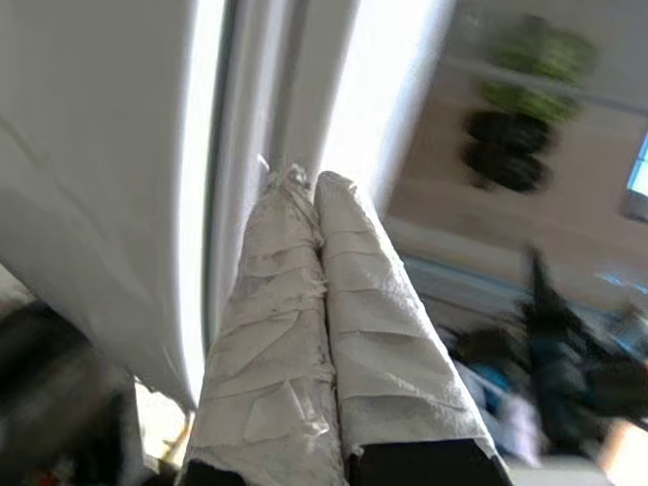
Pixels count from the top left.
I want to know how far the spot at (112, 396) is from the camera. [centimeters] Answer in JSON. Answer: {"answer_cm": 62.5}
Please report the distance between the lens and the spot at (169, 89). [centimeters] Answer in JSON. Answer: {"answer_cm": 16.2}
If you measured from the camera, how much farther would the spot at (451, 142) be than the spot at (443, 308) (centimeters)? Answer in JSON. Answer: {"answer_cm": 42.1}
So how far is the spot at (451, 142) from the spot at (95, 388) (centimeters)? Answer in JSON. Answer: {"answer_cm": 153.7}
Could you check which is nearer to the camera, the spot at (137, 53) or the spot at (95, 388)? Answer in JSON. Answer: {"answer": "spot at (137, 53)"}
